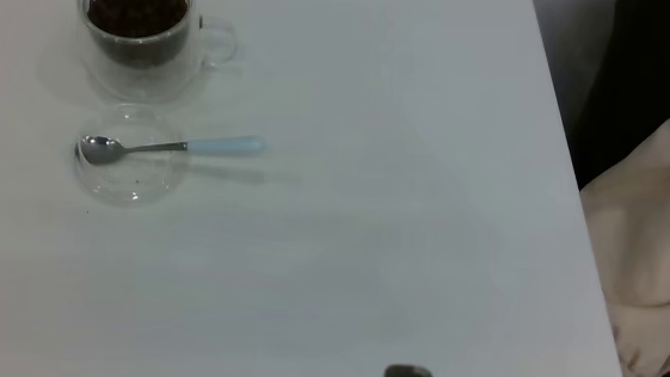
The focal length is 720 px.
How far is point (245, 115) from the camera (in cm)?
58.0
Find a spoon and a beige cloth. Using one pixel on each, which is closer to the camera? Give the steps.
Spoon: pixel (100, 150), depth ≈ 55.0 cm
Beige cloth: pixel (626, 202), depth ≈ 73.2 cm
Compare the depths: 55.0 < 73.2
Answer: spoon
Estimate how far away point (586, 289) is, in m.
0.528
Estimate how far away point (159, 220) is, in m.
0.525
